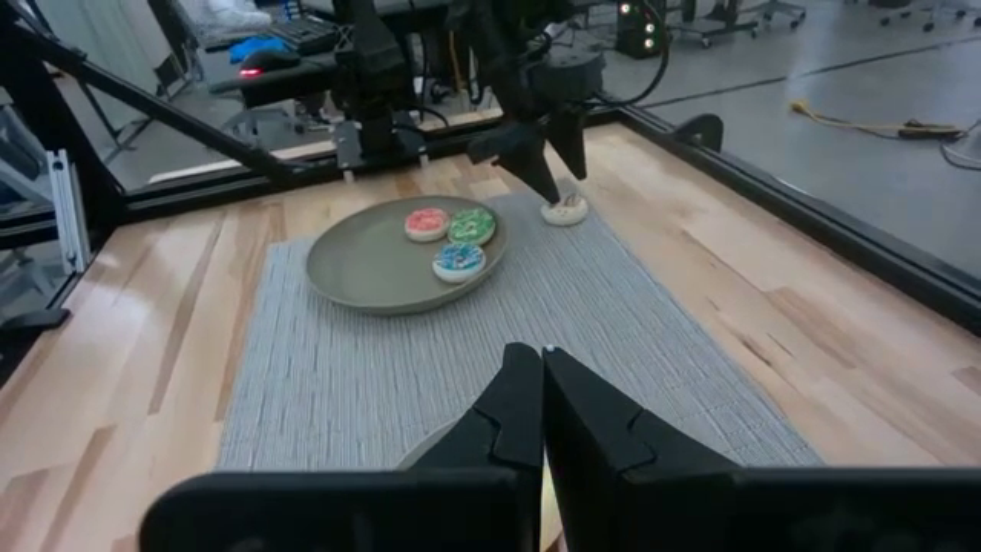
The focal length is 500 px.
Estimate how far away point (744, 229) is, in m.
0.492
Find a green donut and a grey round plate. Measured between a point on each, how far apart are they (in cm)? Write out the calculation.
Green donut: at (471, 223), depth ~ 50.7 cm
Grey round plate: at (370, 267), depth ~ 49.4 cm
Offset in the image plane ~ 11.0 cm
Depth offset = 50.7 - 49.4 = 1.3 cm
Total distance = sqrt(offset in the image plane**2 + depth offset**2) = sqrt(11.0**2 + 1.3**2) = 11.1 cm
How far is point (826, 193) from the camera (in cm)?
230.8
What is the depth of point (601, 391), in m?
0.082
